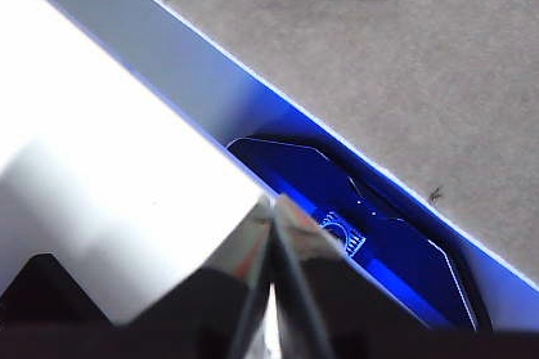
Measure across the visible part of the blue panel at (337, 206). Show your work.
Real span ≈ 47.6 cm
Endpoints: (253, 138), (477, 319)
Apparent span = sqrt((477 - 253)^2 + (319 - 138)^2) = 288 px
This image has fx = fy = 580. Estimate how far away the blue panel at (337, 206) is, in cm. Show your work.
Depth = focal length * real span / apparent span = 580 * 47.6 / 288 = 95.9 cm
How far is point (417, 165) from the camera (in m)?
0.325
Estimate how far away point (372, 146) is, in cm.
33.5
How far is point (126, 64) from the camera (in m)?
0.401
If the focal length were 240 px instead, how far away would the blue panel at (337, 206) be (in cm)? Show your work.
Depth = focal length * real span / apparent span = 240 * 47.6 / 288 = 39.7 cm
